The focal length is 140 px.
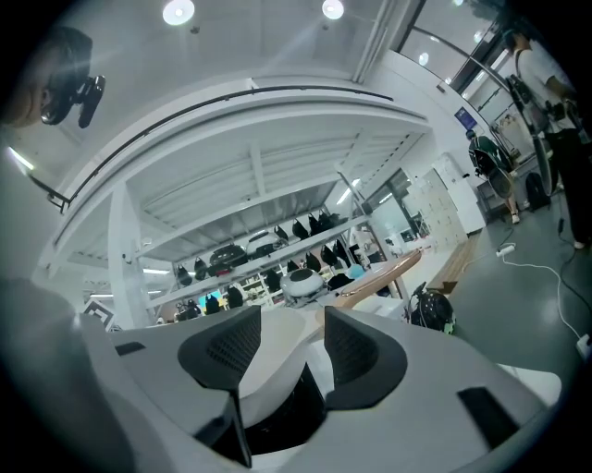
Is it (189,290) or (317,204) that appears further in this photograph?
(317,204)

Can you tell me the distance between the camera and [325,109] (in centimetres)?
131.1

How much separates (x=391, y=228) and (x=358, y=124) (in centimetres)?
355.6

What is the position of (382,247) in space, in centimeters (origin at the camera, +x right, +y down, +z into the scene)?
(70.7, 8.5, 103.1)

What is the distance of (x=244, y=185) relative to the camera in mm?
2198

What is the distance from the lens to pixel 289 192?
3.439ft

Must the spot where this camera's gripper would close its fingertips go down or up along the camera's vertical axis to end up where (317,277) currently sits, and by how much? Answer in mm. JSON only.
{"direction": "down", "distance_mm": 242}

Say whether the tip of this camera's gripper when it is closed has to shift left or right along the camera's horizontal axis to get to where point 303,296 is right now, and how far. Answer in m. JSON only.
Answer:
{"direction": "right", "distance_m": 0.065}

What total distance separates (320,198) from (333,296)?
100.9 centimetres

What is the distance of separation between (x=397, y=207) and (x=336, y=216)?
12.550ft

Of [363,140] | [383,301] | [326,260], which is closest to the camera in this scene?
[383,301]

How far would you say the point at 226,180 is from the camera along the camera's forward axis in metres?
1.91

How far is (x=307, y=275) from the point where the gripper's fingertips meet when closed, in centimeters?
92.4

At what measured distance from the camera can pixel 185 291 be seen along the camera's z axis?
2.559 feet

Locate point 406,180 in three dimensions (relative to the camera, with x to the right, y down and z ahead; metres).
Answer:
(3.094, -1.563, 3.154)

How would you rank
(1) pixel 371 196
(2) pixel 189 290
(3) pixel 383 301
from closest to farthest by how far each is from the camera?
(2) pixel 189 290
(3) pixel 383 301
(1) pixel 371 196

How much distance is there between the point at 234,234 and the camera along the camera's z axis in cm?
140.6

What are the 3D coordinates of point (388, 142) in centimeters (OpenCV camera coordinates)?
(215.3, -218.6, 254.9)

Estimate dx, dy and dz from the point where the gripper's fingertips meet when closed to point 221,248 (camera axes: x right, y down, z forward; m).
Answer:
(-0.545, 0.039, 0.872)

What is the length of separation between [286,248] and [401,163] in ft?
13.79

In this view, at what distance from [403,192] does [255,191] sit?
3.98 metres

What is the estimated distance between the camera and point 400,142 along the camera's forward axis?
2.65 metres

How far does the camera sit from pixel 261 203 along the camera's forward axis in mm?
1017

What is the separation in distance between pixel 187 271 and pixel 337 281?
61.91 inches

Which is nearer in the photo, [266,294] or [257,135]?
[257,135]

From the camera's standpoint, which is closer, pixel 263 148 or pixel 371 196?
pixel 263 148

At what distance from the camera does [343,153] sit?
97.63 inches
